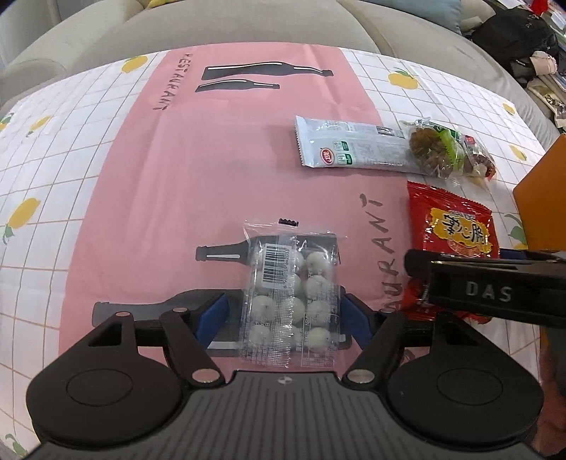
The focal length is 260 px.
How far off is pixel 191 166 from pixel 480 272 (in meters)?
0.217

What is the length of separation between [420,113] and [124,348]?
37.2 centimetres

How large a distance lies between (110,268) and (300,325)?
0.141m

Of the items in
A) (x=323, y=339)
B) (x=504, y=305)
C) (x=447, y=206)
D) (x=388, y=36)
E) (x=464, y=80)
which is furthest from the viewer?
(x=388, y=36)

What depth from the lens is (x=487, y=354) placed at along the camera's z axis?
0.185ft

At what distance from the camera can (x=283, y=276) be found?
0.491ft

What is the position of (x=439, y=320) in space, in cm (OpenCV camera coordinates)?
(5.8, 3.1, 8.3)

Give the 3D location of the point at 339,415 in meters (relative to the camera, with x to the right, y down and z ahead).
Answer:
(0.012, 0.039, 0.047)

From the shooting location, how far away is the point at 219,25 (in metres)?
0.391

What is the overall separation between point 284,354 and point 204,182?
142mm

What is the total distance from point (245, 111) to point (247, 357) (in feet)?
0.745

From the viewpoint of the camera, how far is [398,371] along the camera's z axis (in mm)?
58

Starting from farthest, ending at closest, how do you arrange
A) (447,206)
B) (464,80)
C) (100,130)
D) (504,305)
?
(464,80) > (100,130) > (447,206) > (504,305)

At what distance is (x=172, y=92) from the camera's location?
0.264m

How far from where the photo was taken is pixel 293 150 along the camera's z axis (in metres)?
0.226

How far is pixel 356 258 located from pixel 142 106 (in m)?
0.284

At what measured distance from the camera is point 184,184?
0.200 m

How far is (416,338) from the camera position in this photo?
8.3 centimetres

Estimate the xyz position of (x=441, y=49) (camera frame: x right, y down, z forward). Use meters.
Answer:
(0.406, -0.483, 0.460)

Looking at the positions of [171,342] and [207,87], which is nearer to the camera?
[171,342]

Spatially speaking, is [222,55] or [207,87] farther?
[222,55]

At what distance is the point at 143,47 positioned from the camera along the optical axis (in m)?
0.355
